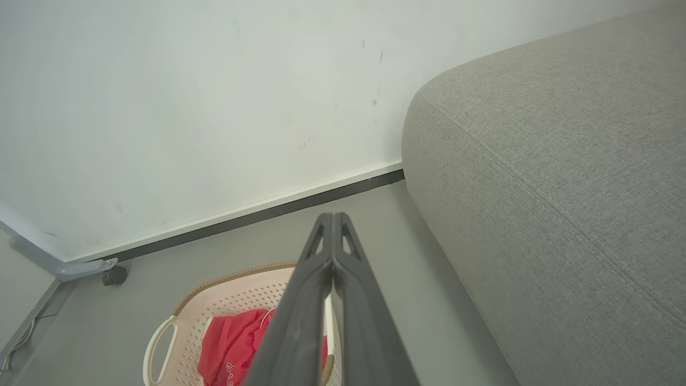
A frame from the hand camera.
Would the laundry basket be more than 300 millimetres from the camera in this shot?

Yep

